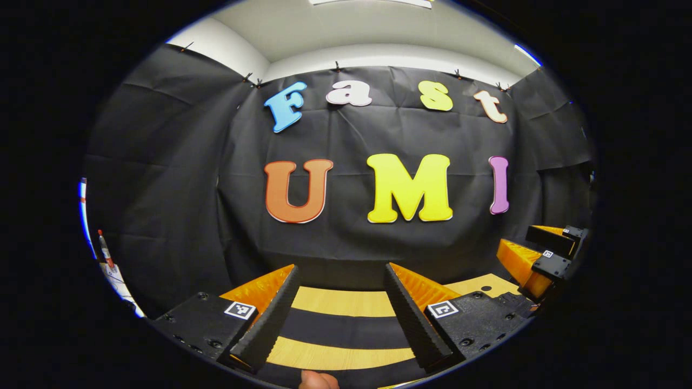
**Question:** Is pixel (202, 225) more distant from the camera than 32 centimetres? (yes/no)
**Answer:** yes

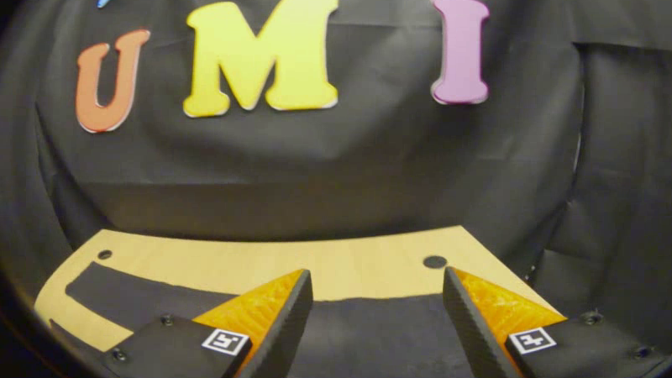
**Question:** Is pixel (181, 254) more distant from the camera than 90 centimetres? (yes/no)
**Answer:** no

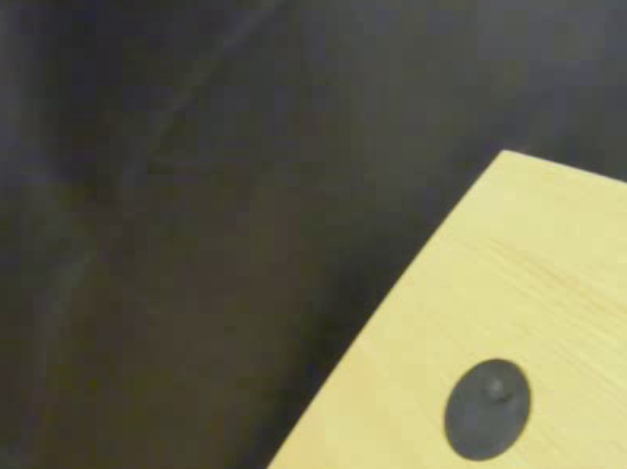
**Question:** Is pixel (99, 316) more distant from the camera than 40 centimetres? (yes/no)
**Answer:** no

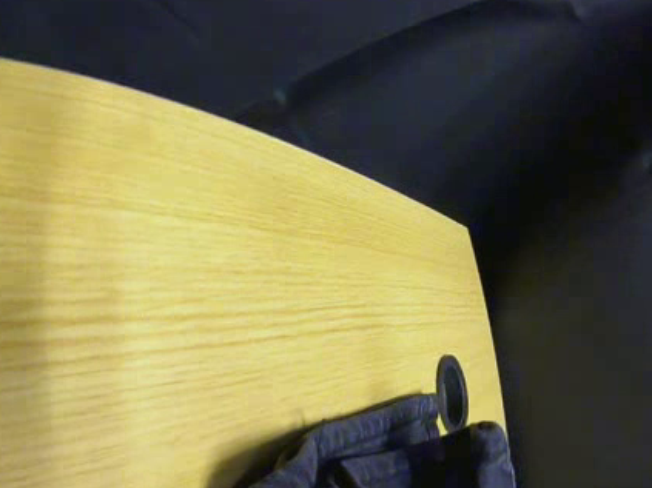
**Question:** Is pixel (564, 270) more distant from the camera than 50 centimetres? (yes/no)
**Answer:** no

